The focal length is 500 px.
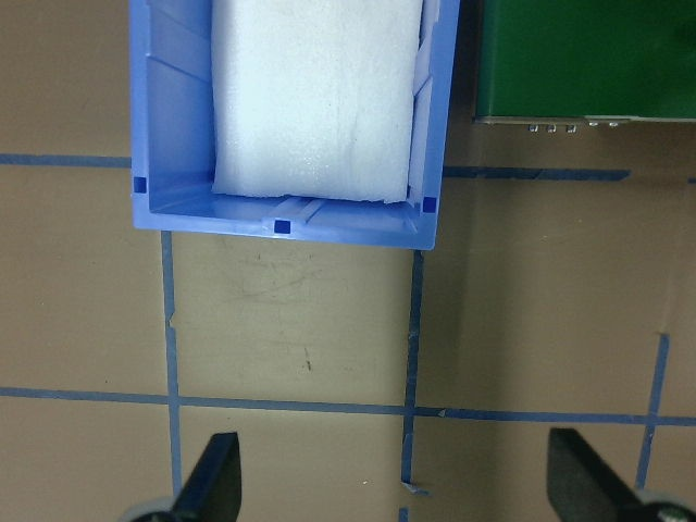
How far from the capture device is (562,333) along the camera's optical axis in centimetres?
48.4

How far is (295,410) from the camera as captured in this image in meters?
0.512

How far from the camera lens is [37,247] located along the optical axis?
48.5cm

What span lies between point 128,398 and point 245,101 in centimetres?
32.2

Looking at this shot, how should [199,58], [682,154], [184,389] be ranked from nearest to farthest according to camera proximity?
[199,58]
[682,154]
[184,389]

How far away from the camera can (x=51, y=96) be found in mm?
454

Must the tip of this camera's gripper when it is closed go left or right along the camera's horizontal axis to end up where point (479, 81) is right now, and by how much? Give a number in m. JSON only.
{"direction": "right", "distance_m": 0.084}

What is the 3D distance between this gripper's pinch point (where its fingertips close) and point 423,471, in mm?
399

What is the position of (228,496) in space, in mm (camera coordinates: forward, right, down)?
(133, -32, 62)

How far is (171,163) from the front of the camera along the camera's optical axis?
36.2cm

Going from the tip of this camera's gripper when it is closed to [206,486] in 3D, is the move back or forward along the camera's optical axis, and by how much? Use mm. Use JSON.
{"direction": "back", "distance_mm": 44}

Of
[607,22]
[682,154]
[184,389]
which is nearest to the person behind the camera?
[607,22]

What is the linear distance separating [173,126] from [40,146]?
192mm

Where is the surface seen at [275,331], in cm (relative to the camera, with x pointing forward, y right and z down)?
(49.4, -7.4, 6.7)

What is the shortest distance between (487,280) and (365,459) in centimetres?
22.3

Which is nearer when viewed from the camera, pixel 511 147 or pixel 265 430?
pixel 511 147

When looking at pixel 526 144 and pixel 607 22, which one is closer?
pixel 607 22

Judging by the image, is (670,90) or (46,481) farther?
(46,481)

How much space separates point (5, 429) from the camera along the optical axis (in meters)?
0.529

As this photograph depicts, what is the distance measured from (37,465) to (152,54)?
0.462 metres

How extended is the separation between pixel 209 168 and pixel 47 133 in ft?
0.540

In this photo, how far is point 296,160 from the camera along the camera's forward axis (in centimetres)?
42.3

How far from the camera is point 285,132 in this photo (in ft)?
1.374

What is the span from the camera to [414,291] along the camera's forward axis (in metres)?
0.480

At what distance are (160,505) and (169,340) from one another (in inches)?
7.41

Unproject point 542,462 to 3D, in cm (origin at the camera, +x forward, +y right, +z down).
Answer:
(51.4, 19.5, 20.4)

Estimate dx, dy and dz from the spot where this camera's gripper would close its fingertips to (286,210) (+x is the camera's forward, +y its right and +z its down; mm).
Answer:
(219, -61, -97)
